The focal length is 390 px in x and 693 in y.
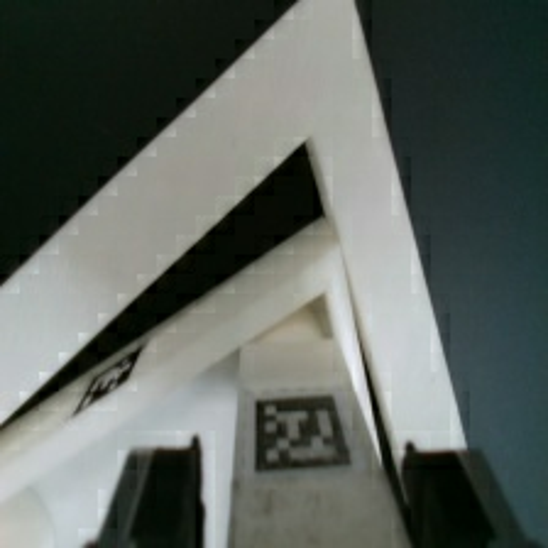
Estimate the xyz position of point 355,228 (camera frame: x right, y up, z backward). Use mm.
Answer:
(23, 7, -114)

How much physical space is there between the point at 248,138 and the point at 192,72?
1.43 inches

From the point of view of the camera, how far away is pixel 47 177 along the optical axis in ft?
0.447

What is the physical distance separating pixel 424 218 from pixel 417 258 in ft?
0.106

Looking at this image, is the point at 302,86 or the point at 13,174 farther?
the point at 13,174

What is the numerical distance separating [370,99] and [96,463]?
10.8 cm

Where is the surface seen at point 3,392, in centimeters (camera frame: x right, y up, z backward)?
(-8.2, -2.1, -11.6)

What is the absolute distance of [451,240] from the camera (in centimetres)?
14.6

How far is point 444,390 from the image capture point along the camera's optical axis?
0.401 ft

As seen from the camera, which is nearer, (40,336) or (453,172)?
(40,336)

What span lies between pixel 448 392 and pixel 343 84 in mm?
64

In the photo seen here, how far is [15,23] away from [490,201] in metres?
0.172

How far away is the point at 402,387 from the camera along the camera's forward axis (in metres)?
0.122

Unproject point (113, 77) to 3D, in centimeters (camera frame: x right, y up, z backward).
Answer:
(-5.6, 3.7, -13.3)

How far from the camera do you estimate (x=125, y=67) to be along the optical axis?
0.133m

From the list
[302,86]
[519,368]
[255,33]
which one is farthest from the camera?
[519,368]

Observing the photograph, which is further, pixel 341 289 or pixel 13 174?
pixel 13 174

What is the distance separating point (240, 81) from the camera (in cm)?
10.7

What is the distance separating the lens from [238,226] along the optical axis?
142 millimetres

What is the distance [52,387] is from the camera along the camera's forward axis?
0.146 m

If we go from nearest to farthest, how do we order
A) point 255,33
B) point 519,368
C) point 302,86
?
1. point 302,86
2. point 255,33
3. point 519,368

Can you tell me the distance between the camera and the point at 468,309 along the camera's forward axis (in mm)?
150

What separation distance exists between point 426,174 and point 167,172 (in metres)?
0.092
